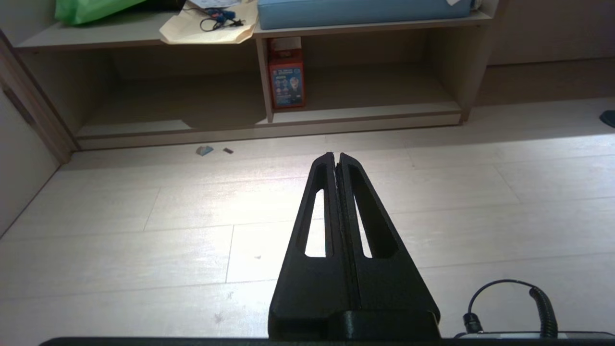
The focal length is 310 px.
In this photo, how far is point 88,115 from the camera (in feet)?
4.31

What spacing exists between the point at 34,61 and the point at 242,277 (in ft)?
3.40

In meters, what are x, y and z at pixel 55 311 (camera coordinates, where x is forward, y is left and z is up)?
(0.794, 0.654, -0.350)

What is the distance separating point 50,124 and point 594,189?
1.92 m

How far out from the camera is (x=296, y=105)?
1319 millimetres

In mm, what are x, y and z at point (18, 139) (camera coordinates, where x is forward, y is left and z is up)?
(1044, 981, 120)

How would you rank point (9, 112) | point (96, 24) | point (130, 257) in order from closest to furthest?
point (130, 257) < point (9, 112) < point (96, 24)

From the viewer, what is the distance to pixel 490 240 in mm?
904

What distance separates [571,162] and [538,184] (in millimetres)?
206

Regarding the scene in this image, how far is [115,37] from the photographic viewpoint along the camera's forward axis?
40.16 inches

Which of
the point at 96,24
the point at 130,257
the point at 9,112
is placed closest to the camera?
the point at 130,257

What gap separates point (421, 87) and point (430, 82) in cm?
6.3

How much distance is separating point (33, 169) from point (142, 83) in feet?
2.05

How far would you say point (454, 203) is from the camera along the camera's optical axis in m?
1.01

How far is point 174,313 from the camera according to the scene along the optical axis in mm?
779

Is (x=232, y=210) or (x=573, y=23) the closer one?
(x=232, y=210)

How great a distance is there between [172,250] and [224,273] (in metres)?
0.19

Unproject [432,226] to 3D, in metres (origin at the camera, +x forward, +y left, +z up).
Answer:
(0.948, -0.373, -0.153)

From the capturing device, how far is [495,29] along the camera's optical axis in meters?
1.06

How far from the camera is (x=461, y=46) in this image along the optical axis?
48.61 inches

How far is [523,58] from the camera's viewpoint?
5.542 feet

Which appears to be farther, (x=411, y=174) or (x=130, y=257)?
(x=411, y=174)

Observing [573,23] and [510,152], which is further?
[573,23]
